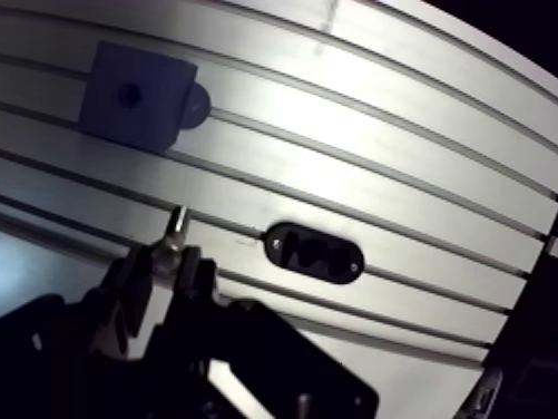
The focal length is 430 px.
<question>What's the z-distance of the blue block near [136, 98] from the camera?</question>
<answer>317 mm</answer>
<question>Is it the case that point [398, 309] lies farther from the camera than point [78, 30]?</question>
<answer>yes</answer>
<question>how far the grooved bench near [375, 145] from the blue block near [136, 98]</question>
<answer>222 mm</answer>
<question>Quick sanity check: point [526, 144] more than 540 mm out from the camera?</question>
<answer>no</answer>
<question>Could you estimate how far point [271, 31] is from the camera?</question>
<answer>366 mm</answer>
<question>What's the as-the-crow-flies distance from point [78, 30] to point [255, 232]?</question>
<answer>267 mm</answer>
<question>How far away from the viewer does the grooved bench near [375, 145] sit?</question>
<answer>398 mm</answer>
